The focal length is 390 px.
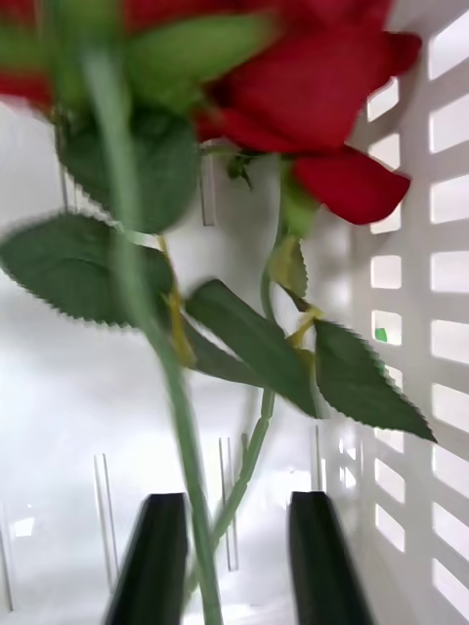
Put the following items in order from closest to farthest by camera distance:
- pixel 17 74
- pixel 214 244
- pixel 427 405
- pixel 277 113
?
pixel 17 74 < pixel 277 113 < pixel 427 405 < pixel 214 244

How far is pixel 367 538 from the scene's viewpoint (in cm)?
19.5

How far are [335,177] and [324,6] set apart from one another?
0.165ft

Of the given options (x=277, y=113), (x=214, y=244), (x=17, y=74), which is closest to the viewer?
(x=17, y=74)

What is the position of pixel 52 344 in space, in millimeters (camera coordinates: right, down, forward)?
(-79, 14, 172)

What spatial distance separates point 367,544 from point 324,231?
0.527 ft

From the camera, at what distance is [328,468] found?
195 mm

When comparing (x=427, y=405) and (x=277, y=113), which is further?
(x=427, y=405)

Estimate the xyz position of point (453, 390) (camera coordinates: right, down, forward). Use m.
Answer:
(0.080, 0.027, 0.137)

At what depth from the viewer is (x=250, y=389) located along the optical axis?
0.187 m

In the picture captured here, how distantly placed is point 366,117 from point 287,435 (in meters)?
0.152

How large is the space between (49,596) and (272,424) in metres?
0.135

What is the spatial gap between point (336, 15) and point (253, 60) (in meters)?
0.026

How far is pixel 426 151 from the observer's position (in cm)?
13.7

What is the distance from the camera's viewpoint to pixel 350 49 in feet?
0.378

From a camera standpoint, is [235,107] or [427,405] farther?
[427,405]

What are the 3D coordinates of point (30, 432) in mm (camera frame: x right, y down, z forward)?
(-91, 54, 174)

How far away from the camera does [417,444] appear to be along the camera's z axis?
0.159 meters

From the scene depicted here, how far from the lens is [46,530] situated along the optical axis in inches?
7.07

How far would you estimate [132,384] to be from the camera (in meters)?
0.179

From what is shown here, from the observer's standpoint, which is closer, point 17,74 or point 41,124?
point 17,74

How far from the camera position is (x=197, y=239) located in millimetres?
177

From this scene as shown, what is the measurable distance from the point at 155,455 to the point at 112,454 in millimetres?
20
